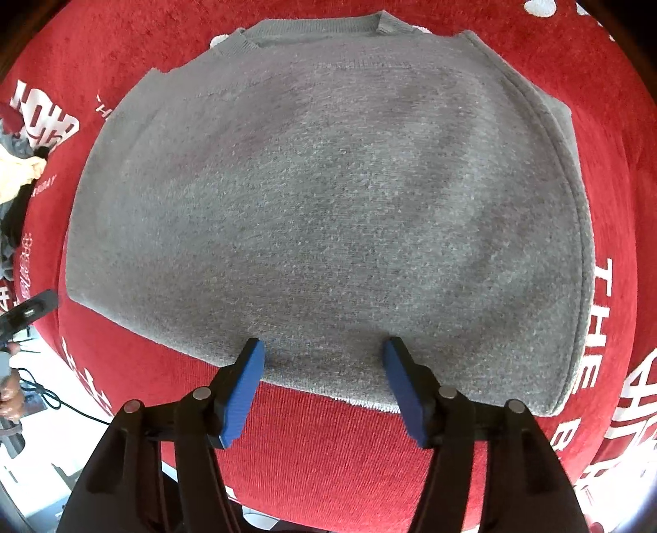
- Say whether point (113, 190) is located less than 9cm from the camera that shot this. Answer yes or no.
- No.
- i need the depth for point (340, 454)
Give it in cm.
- About 14.9cm.
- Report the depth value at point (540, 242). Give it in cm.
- About 11.4cm.
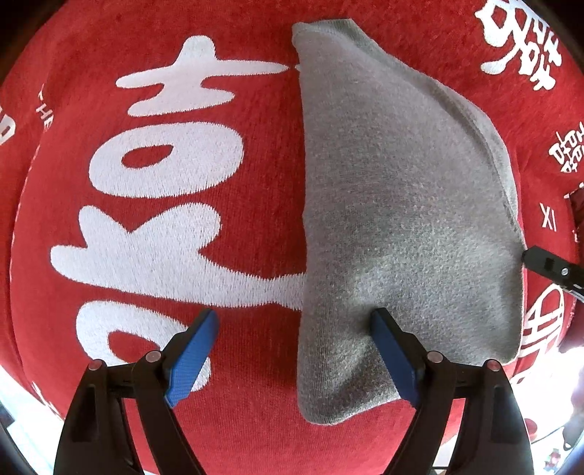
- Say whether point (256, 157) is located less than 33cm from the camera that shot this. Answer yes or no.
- Yes.
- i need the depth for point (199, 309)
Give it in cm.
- About 14.9cm.
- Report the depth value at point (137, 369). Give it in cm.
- About 6.3cm.
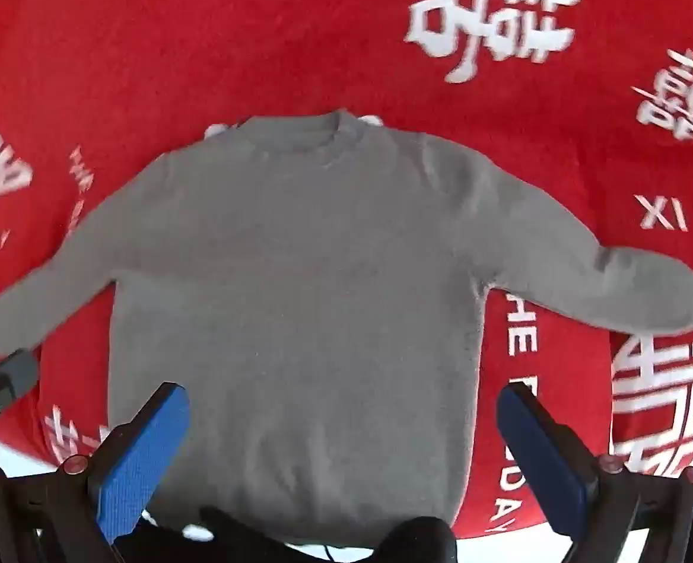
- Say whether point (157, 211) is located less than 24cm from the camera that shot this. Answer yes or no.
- No.
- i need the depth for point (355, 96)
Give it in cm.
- About 41.4cm.
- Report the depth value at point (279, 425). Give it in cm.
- About 34.0cm.
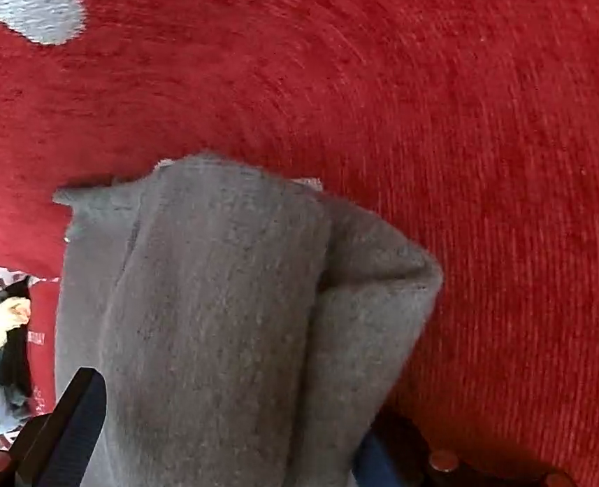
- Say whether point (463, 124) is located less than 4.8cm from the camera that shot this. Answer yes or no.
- No.
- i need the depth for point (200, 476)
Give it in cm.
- About 9.6cm.
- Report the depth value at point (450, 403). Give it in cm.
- About 9.6cm.
